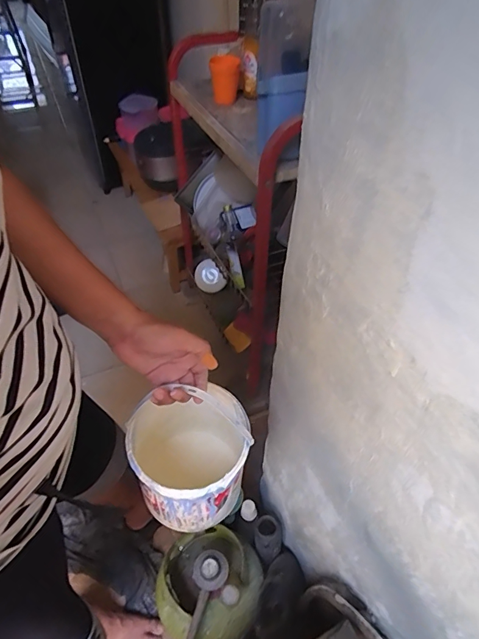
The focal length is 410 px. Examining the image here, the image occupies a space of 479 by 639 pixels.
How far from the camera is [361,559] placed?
632 mm

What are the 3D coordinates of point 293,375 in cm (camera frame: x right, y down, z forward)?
(8.8, 9.2, 67.8)

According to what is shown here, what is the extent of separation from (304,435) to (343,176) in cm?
45.8

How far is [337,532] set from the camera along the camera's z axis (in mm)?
689

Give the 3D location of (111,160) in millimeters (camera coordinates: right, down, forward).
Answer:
(-823, -1028, 2665)

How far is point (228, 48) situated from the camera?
1267 millimetres

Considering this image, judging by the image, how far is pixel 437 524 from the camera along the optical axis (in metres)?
0.421

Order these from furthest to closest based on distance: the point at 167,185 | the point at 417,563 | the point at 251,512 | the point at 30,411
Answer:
1. the point at 167,185
2. the point at 251,512
3. the point at 417,563
4. the point at 30,411

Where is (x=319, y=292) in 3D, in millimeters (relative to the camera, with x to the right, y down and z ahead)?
(99, -33, 516)

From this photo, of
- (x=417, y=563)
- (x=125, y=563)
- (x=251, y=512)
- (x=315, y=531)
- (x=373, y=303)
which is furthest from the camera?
(x=125, y=563)

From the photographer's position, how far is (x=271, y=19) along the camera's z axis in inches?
30.66

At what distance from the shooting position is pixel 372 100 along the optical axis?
0.334 m

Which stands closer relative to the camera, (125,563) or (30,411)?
(30,411)

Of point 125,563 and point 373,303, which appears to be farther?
point 125,563

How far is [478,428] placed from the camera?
0.330 m

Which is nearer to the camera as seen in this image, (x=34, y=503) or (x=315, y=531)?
(x=34, y=503)

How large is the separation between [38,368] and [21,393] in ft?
0.101

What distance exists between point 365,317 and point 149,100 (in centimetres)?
219.7

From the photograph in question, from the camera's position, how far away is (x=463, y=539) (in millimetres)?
391

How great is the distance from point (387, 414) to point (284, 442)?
0.416 m

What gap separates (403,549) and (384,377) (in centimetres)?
22.8

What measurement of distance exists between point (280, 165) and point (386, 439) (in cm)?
64.4

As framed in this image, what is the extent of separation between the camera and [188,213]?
158.2cm
